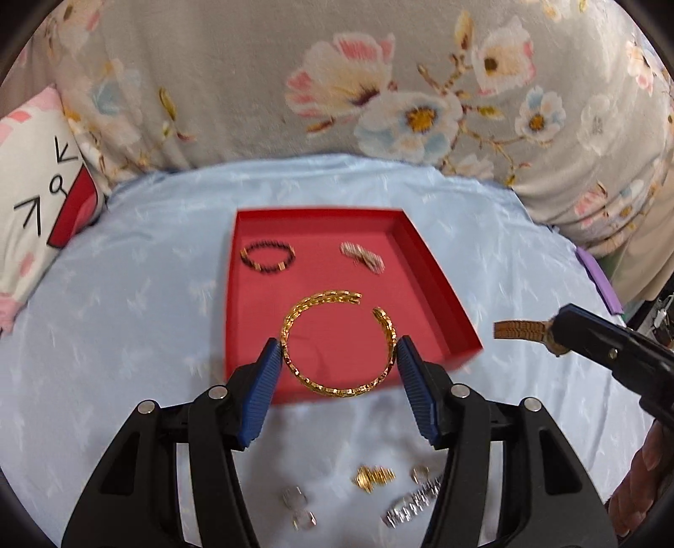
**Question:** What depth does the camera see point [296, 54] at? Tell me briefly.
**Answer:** 29.8 centimeters or so.

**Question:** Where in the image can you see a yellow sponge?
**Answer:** I can't spot any yellow sponge.

